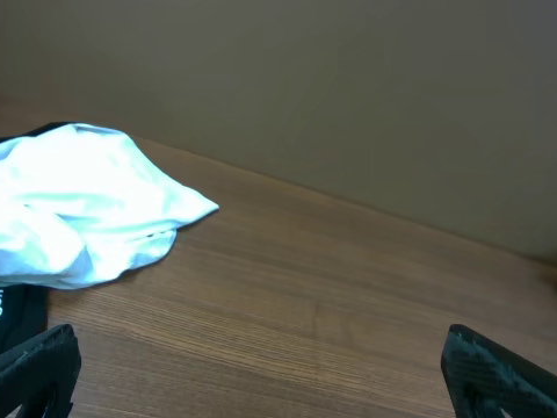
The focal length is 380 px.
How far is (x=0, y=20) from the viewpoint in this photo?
0.520 metres

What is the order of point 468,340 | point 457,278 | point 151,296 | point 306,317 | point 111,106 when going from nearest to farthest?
point 468,340 < point 151,296 < point 306,317 < point 457,278 < point 111,106

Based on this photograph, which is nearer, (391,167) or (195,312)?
(195,312)

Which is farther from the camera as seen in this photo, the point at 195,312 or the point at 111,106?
the point at 111,106

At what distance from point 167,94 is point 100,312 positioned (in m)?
0.377

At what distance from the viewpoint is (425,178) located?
2.045 feet

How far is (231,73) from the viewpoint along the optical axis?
1.801 feet

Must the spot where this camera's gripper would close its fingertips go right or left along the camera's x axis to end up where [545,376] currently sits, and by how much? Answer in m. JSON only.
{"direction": "right", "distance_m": 0.052}

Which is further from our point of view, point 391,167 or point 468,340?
point 391,167

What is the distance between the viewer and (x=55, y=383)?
0.273 feet

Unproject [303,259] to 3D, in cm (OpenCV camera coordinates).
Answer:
(2.9, 6.1, 45.6)

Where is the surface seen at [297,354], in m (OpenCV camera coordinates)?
(0.016, 0.126, 0.327)

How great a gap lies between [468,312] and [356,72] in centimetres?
35.2

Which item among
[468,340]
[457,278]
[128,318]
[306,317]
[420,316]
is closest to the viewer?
[468,340]

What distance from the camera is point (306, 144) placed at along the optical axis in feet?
1.973

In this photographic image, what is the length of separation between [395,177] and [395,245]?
0.404ft

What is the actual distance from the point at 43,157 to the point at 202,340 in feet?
0.911

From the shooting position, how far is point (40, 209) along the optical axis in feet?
1.063

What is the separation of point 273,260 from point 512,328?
1.032 feet

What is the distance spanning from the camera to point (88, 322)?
0.928 ft

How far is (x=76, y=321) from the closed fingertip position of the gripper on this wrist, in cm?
24.4

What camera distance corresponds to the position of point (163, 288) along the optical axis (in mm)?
339

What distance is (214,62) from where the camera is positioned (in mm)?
541

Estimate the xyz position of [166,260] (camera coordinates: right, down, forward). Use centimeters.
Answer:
(-11.3, 5.2, 37.3)

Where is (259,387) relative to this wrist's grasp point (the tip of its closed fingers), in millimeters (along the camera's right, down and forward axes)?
(-10, 102, 191)

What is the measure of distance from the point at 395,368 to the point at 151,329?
223 mm

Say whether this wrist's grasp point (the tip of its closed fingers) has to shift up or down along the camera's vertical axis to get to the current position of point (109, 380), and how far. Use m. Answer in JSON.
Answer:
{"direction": "down", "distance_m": 0.083}
